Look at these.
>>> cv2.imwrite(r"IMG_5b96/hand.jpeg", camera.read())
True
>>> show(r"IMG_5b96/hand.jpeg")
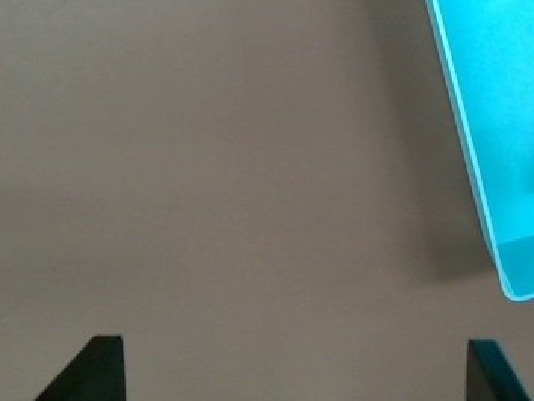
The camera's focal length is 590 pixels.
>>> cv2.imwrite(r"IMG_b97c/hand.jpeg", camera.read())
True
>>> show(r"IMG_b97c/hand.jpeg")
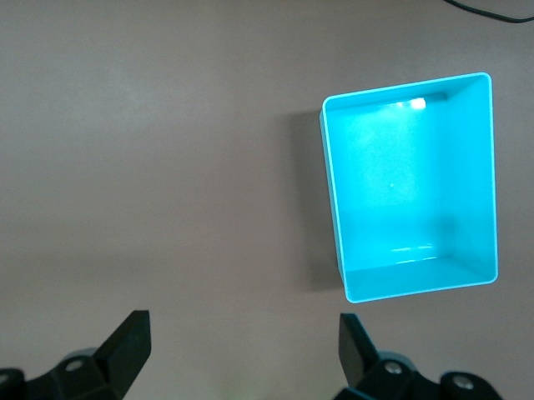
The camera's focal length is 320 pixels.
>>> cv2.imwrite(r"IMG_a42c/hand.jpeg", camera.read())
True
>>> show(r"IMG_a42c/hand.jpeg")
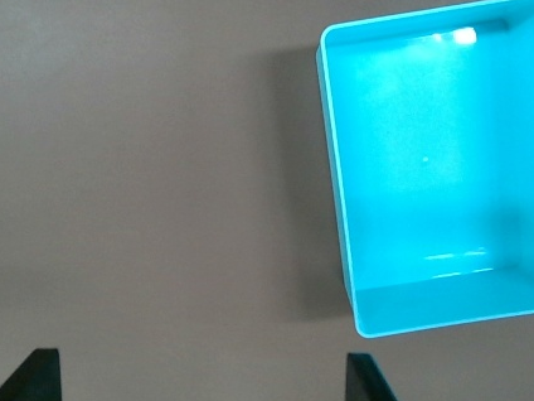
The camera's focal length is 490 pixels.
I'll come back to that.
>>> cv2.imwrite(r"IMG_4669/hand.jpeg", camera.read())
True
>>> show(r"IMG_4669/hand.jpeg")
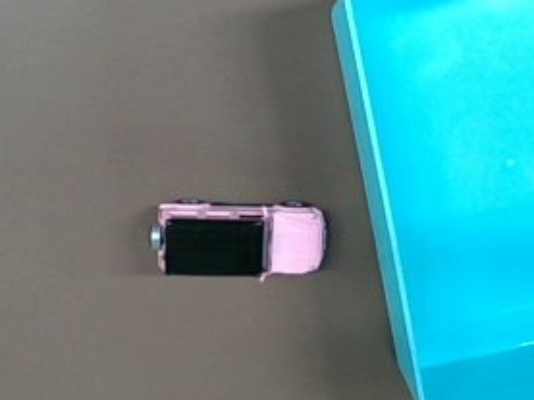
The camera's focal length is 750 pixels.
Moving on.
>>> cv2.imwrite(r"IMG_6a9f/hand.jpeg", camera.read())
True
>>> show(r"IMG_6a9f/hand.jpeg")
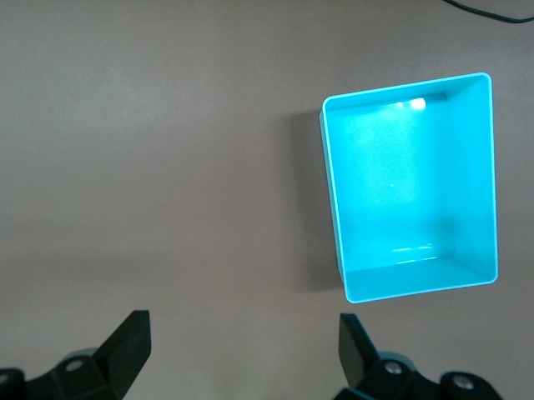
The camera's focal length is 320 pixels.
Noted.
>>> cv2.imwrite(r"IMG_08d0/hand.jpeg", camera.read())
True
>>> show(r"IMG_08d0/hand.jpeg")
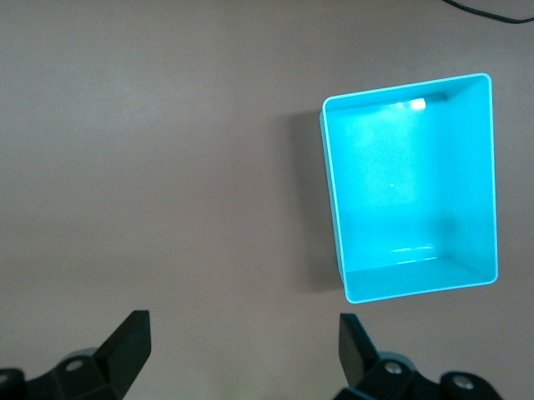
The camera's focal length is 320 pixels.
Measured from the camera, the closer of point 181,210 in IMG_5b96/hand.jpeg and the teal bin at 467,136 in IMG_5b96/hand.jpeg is the teal bin at 467,136 in IMG_5b96/hand.jpeg.
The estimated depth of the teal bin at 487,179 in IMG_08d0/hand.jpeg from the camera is nineteen inches.
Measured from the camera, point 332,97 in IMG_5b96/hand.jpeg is twenty-two inches away.
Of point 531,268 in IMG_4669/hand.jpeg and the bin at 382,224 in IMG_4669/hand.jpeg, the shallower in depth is the bin at 382,224 in IMG_4669/hand.jpeg.
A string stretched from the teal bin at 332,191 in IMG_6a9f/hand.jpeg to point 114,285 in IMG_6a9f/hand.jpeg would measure eighteen inches.
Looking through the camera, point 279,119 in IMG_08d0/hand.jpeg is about twenty-two inches away.
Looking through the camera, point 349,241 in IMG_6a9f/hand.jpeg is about twenty-four inches away.
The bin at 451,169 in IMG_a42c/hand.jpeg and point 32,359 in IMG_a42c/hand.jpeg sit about twenty-two inches from each other.
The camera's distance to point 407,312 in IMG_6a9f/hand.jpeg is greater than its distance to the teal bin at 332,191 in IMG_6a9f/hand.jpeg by four inches.
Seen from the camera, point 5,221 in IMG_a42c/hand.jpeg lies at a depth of twenty-three inches.
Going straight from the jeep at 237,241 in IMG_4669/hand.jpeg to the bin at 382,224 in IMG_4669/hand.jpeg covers four inches.
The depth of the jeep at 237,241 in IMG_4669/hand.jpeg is twenty-one inches.
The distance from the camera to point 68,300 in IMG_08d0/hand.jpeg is twenty-four inches.
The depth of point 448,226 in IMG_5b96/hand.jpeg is twenty-three inches.
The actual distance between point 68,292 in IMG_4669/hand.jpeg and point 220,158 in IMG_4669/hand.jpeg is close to six inches.
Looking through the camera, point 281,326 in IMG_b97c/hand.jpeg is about twenty-five inches away.
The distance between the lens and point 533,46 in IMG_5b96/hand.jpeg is twenty inches.
